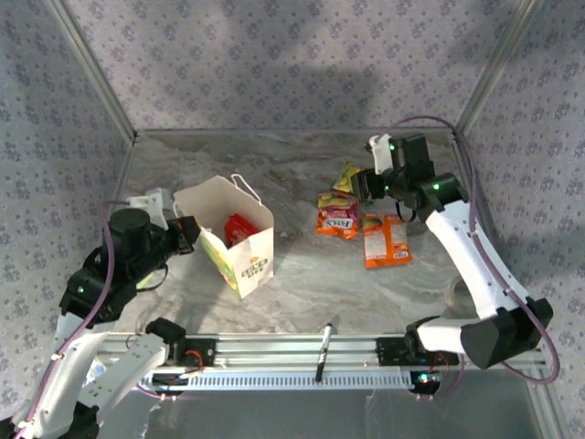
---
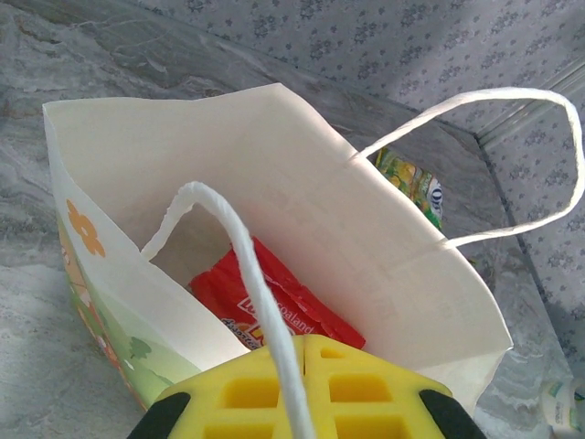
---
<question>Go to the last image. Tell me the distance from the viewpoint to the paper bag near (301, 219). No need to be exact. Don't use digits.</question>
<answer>Twenty-six centimetres</answer>
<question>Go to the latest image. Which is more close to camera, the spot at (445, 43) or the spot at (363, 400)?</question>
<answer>The spot at (363, 400)</answer>
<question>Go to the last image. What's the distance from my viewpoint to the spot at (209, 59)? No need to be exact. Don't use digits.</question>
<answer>Fifty-seven centimetres</answer>
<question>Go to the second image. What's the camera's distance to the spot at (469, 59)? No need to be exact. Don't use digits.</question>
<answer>Seventy-three centimetres</answer>
